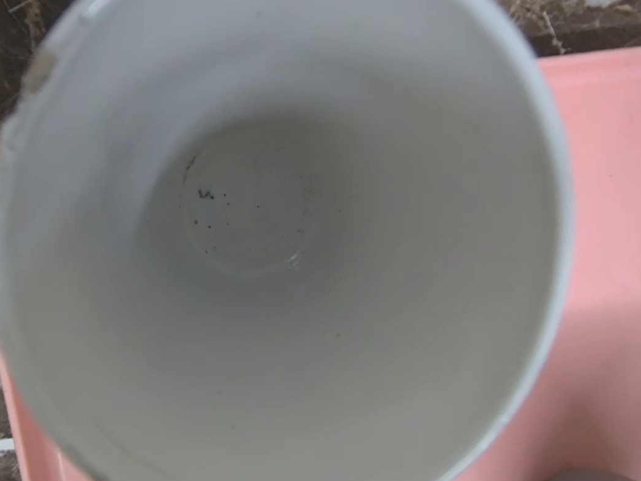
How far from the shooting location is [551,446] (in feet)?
0.67

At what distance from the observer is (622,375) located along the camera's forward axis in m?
0.21

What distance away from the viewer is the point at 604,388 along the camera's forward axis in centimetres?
20.5

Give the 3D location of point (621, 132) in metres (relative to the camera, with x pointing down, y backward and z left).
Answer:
(-0.042, -0.188, -0.120)

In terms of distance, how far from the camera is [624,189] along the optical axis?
7.59 inches

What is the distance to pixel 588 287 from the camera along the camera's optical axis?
0.643ft

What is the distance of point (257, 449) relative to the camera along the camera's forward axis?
0.225 feet

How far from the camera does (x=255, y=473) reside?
6.4 centimetres

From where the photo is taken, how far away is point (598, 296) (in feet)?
0.65

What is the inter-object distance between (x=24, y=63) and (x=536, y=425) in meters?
0.25

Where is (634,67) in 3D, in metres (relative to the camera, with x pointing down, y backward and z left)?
(-0.064, -0.180, -0.120)

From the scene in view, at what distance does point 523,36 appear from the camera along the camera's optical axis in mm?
177

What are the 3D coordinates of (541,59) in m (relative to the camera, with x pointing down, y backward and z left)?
(-0.062, -0.163, -0.079)
